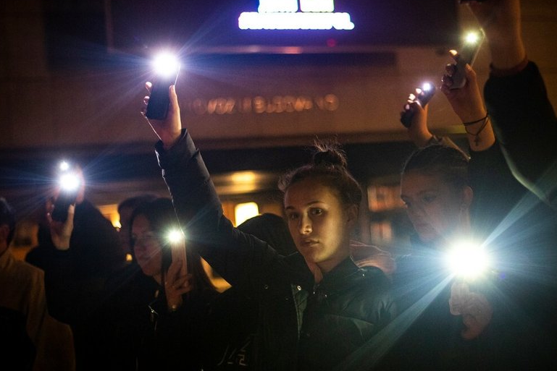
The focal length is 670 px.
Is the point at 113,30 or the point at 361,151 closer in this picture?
the point at 113,30

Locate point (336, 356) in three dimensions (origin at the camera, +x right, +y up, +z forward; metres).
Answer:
(0.18, -0.54, 2.12)

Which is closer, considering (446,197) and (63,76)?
(446,197)

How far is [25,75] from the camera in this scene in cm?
653

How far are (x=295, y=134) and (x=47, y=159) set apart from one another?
2403 millimetres

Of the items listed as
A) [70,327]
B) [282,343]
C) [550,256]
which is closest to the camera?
[550,256]

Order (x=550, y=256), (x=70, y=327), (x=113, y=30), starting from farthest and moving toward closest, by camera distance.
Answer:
(x=113, y=30) → (x=70, y=327) → (x=550, y=256)

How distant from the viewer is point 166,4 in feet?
16.5

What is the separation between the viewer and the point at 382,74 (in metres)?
7.11

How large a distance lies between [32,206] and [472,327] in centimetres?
515

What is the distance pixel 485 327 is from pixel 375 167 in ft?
16.3

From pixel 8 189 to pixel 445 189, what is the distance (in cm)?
506

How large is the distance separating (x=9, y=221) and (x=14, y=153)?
2.36 metres

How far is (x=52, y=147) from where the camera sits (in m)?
6.48

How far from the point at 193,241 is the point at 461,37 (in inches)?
159

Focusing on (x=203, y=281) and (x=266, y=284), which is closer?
(x=266, y=284)

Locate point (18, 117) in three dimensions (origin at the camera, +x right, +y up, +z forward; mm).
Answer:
(-2466, 647, 6493)

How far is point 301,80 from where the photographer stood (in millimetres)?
6907

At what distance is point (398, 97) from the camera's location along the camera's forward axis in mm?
7141

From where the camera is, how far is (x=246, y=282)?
7.91ft

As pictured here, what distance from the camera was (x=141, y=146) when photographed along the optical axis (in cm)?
655

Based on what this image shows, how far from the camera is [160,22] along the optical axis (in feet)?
16.5

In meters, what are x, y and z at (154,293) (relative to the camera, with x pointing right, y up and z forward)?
(-0.59, -0.52, 3.27)
